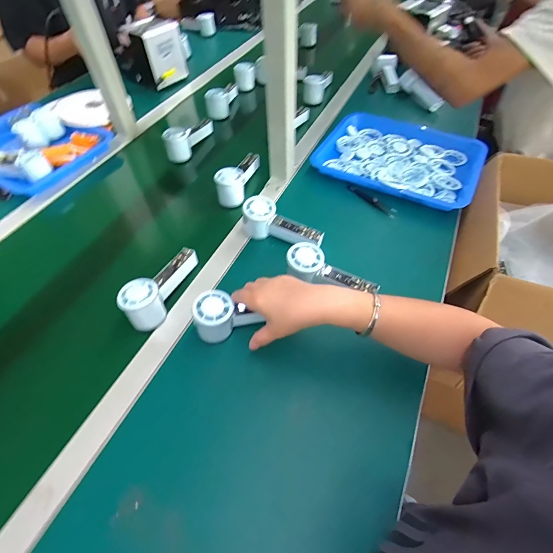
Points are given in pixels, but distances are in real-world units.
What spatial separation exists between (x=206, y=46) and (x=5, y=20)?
64.4cm

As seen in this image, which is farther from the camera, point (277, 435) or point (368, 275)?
point (368, 275)

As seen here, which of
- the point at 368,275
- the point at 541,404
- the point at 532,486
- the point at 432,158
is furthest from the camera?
the point at 368,275

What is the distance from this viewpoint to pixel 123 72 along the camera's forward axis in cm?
104.0

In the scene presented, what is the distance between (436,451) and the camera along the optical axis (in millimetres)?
889

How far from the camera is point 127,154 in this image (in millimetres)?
910

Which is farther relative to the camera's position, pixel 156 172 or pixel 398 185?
pixel 156 172

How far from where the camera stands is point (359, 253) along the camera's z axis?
862 mm

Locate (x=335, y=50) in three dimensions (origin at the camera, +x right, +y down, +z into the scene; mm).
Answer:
(206, -788, 1188)

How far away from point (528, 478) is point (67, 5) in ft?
3.184

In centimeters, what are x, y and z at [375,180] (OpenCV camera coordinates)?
(20.3, -19.6, 69.8)

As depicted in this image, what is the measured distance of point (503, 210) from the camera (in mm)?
744

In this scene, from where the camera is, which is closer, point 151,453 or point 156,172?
point 151,453

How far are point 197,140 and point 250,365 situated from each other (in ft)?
1.800

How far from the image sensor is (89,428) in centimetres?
45.6

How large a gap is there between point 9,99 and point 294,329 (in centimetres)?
264.9

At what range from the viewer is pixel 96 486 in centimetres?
46.2

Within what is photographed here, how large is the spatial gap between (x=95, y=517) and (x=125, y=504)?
0.039 metres

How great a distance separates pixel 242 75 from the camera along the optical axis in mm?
1015

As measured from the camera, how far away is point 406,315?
0.419m

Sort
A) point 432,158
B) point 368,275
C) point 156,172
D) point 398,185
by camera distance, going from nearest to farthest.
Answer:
point 398,185
point 432,158
point 368,275
point 156,172

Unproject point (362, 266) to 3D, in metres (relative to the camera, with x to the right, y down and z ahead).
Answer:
(0.223, -0.026, 0.880)

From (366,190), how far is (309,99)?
0.417 meters
